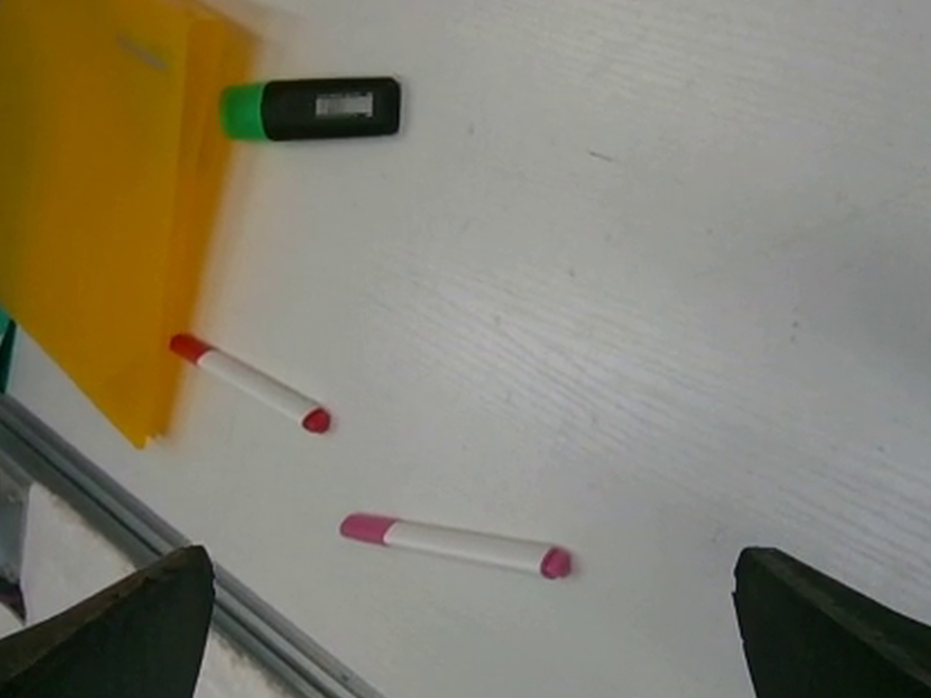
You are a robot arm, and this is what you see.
A gripper closing on the green highlighter needs an opening of about 26 mm.
The direct distance between the pink pen at pixel (519, 555) and the green highlighter at pixel (288, 111) works out to 224 mm.
The distance from the camera to the pink pen at pixel (519, 555) is 366 mm.
The depth at the green highlighter is 398 mm.
